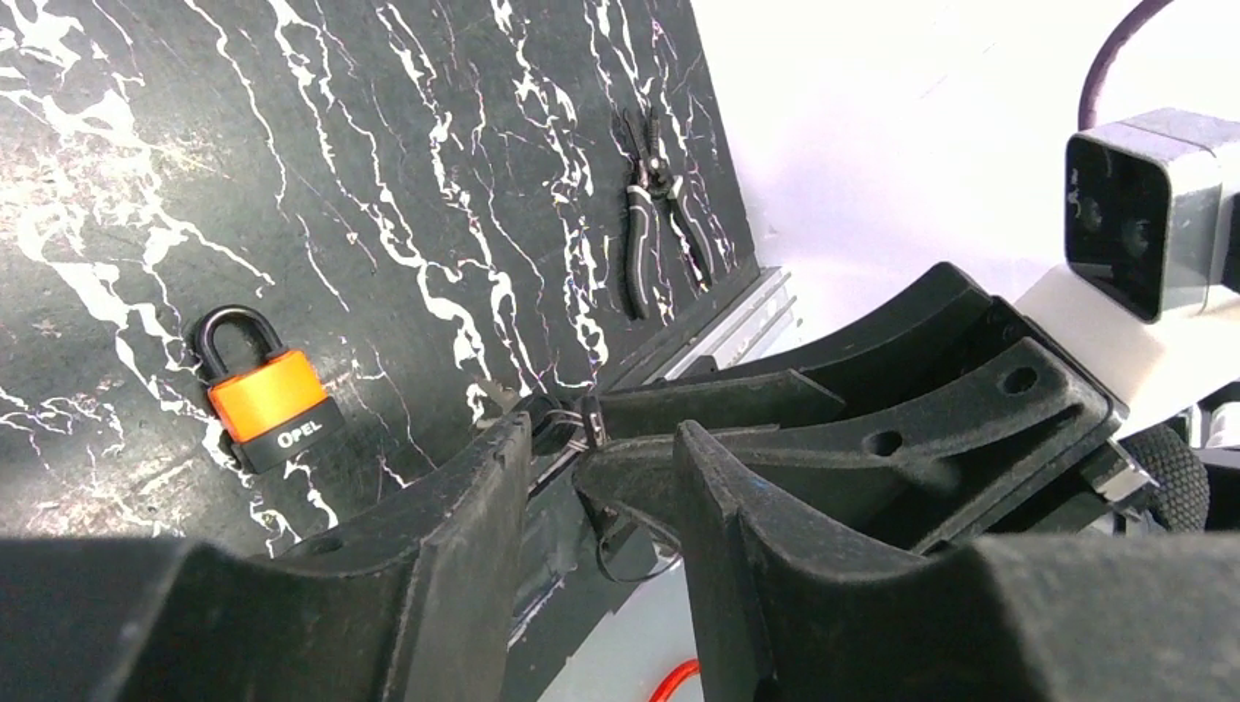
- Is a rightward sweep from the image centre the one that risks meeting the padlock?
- No.
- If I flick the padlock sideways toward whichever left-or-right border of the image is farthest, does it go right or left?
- Right.
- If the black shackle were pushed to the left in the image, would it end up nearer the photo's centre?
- No.
